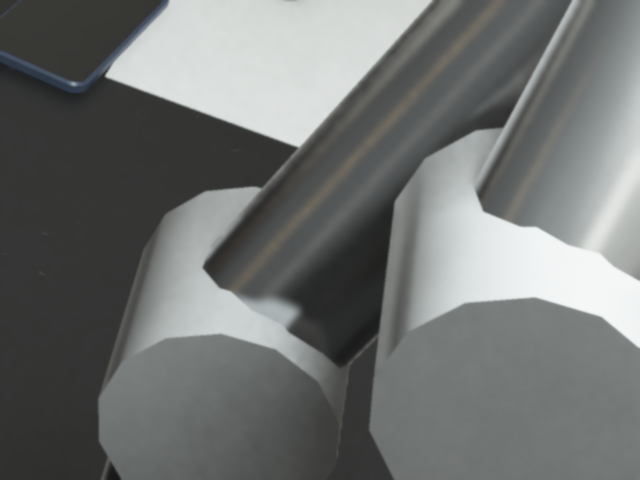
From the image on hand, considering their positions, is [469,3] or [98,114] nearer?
[469,3]

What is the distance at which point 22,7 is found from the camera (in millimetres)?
1228

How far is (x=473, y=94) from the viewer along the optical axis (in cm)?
62.6

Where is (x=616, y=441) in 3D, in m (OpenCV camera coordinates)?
(0.084, 0.057, 0.567)

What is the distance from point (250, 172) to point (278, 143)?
0.138 feet

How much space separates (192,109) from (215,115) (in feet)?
0.05

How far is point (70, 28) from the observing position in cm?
122.5

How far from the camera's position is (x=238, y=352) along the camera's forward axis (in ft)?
2.20

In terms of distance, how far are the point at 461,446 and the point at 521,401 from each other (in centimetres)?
2.4

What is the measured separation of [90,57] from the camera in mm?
1205

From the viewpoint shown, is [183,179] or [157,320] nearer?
[157,320]

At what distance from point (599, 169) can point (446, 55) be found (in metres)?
0.09

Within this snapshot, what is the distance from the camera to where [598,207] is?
56.5 centimetres

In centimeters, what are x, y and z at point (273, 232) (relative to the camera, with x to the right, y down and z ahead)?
(-1.6, -0.3, 67.5)

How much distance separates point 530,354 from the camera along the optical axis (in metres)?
0.55

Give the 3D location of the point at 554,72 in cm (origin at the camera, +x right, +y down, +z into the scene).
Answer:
(6.8, -4.8, 57.7)

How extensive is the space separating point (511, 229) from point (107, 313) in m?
0.49

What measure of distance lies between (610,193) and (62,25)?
0.71 metres

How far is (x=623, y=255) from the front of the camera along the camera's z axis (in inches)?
22.41

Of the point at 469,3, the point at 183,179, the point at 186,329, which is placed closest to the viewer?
the point at 469,3

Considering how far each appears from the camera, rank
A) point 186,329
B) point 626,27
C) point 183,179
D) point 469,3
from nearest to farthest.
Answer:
point 626,27 < point 469,3 < point 186,329 < point 183,179

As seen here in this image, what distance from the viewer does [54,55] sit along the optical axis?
3.919 feet

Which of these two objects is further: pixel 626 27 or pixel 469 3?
pixel 469 3
